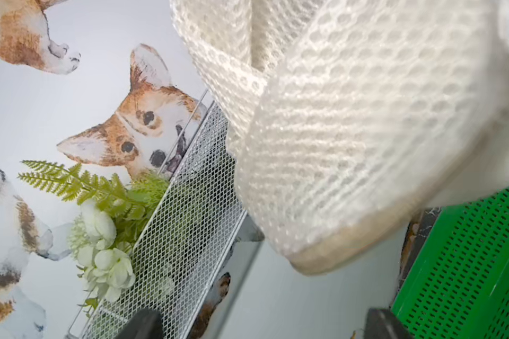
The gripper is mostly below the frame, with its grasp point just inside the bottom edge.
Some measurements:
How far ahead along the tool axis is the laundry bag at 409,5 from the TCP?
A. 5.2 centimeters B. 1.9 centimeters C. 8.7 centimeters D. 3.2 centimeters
B

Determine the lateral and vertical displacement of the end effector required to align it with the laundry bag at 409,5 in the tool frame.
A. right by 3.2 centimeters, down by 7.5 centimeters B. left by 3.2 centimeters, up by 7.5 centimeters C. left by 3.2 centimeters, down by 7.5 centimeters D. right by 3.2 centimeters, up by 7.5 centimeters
D

